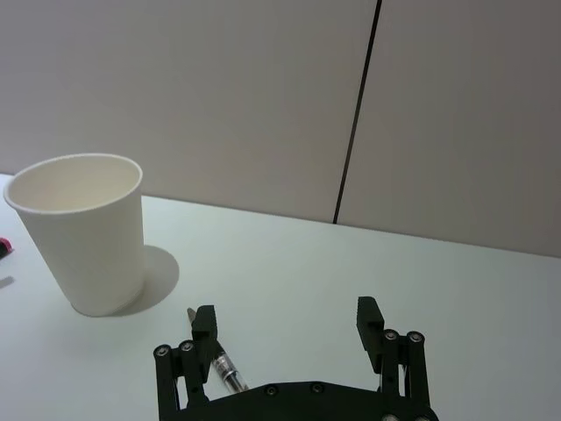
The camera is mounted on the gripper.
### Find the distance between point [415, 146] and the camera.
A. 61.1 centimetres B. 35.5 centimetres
B

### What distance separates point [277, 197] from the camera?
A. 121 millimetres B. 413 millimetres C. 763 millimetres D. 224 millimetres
B

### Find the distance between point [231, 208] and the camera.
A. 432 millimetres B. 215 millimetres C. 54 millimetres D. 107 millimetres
A

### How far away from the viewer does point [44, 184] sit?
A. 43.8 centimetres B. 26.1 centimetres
B

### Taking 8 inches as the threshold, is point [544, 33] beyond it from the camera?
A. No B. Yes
B

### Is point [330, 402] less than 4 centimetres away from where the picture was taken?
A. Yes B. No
B

